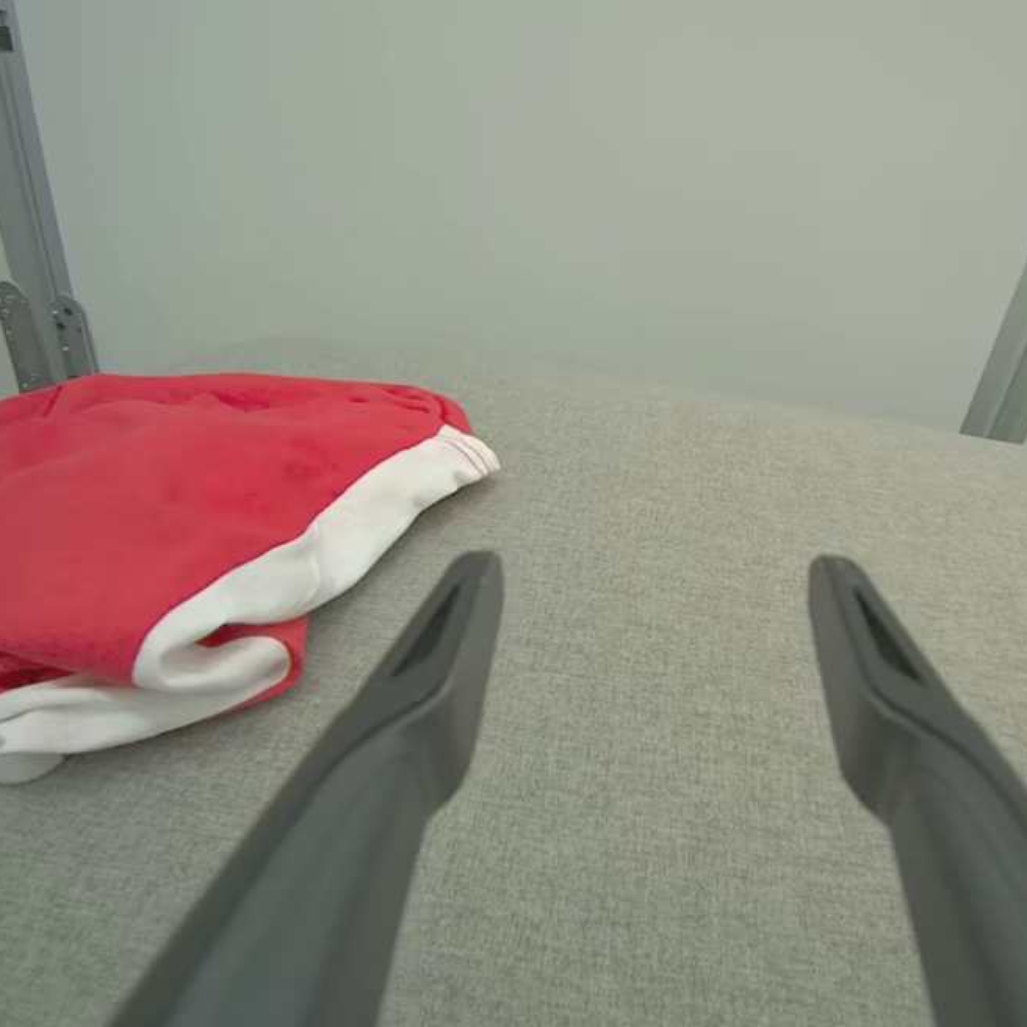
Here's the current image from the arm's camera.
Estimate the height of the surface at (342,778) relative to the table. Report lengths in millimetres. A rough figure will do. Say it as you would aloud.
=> One hundred twenty-nine millimetres.
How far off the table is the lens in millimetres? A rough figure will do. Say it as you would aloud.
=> One hundred ninety-four millimetres.
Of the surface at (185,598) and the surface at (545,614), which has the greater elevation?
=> The surface at (185,598).
